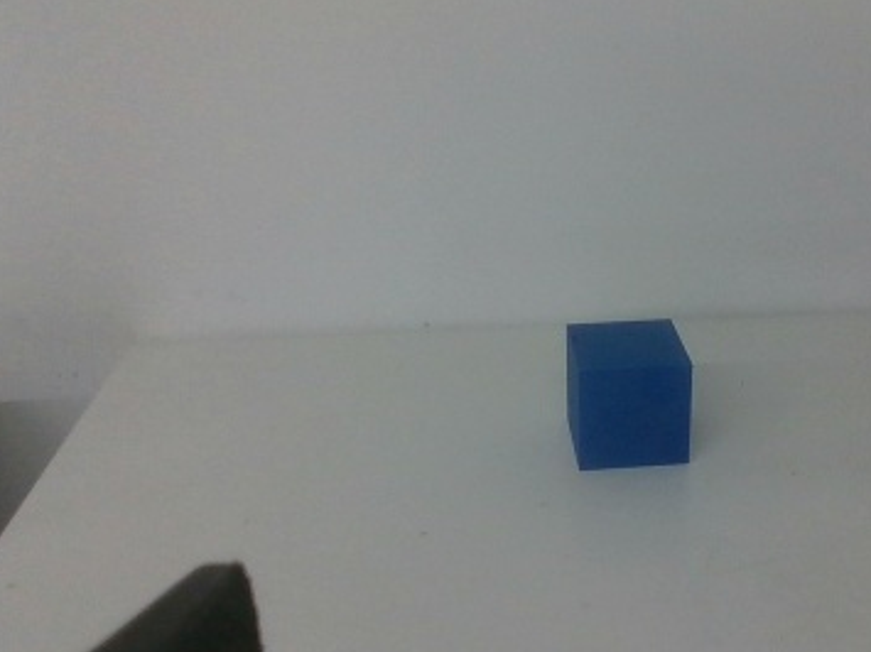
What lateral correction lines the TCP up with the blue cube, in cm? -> right by 2.2 cm
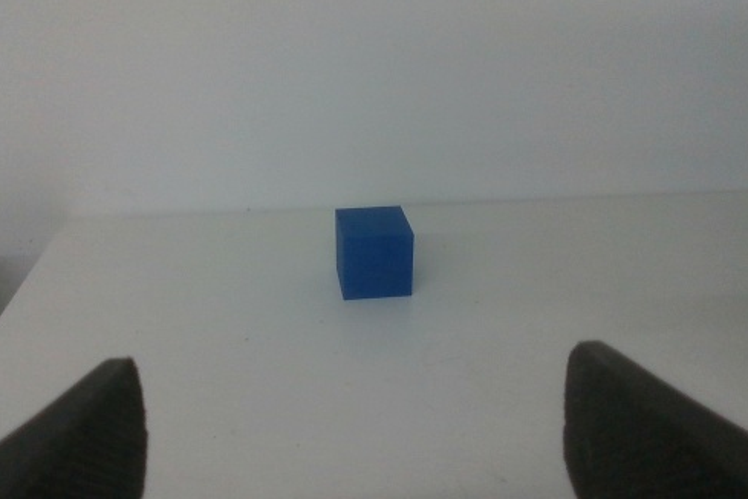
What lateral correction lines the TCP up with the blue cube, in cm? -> right by 2.2 cm
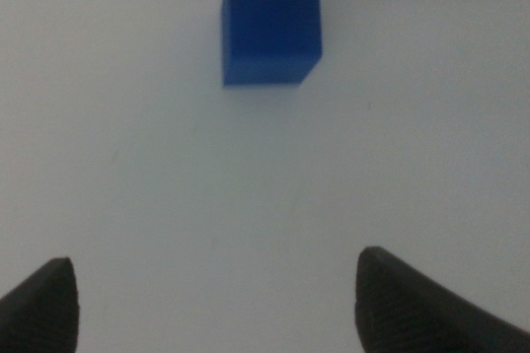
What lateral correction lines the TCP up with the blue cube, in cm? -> right by 3.1 cm
